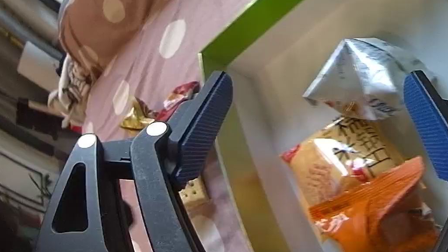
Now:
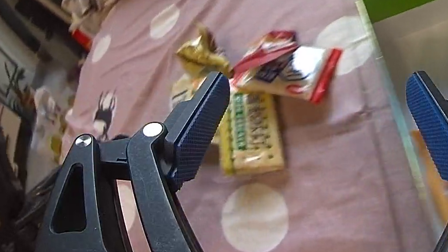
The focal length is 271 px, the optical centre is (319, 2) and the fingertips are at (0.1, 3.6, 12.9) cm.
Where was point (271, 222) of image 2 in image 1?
[213, 244]
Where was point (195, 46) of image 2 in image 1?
[131, 116]
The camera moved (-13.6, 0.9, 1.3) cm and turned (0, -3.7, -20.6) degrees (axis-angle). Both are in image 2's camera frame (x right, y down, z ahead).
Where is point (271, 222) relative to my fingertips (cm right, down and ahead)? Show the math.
In image 1: (213, 244)
Lens distortion: too large to triangulate
Depth by eye ≈ 17.0 cm
Right of the camera ≈ -4.0 cm
Down from the camera ≈ 18.6 cm
Offset = (right, down, depth) - fingertips = (-4.0, 18.6, 17.0) - (0.1, 3.6, 12.9) = (-4.1, 15.0, 4.1) cm
Between the fingers? no
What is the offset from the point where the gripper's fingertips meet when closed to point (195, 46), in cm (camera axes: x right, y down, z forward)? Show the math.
In image 1: (131, 116)
Lens distortion: too large to triangulate
Depth by eye ≈ 28.2 cm
Right of the camera ≈ -14.0 cm
Down from the camera ≈ 5.0 cm
Offset = (right, down, depth) - fingertips = (-14.0, 5.0, 28.2) - (0.1, 3.6, 12.9) = (-14.1, 1.4, 15.3) cm
Between the fingers? no
